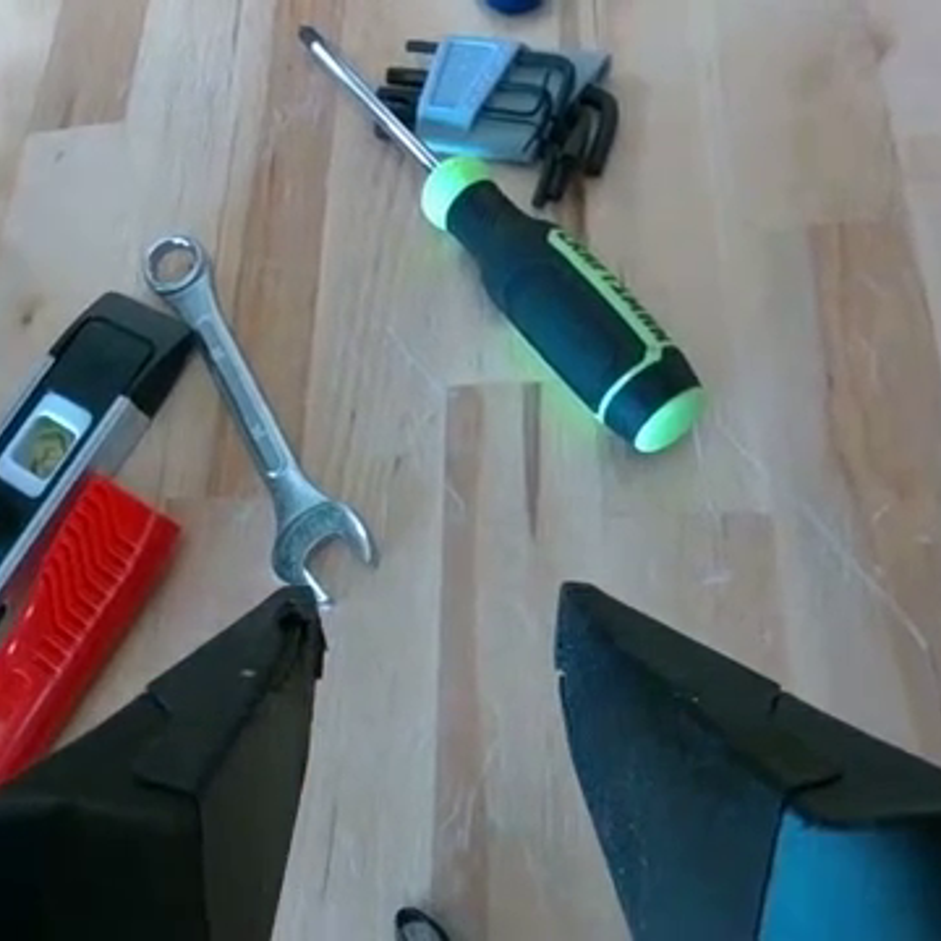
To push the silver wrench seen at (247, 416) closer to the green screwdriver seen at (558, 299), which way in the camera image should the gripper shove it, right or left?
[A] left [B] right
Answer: B
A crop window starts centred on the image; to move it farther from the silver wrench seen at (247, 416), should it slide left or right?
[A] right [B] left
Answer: A
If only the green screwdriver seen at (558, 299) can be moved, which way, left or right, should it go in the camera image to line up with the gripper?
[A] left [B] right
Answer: A
